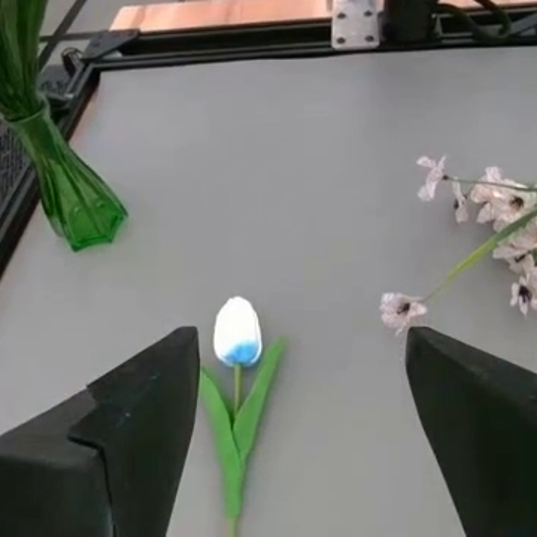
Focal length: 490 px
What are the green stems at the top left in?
A green glass vase.
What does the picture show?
A robot gripper's view of a gray table with a white and blue tulip, a green glass vase and some pale pink flowers.
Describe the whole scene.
A gray tabletop is seen from above, with two dark gripper fingers reaching in from the bottom corners. A white and blue tulip with green leaves lies between them, and a green glass vase holding stems is at the upper left. Pale pink flowers with dark centers are on the right, and a dark frame with a metal bracket and cables runs along the far edge.
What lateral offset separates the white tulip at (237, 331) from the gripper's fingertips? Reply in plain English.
It's 1.0 in to the left.
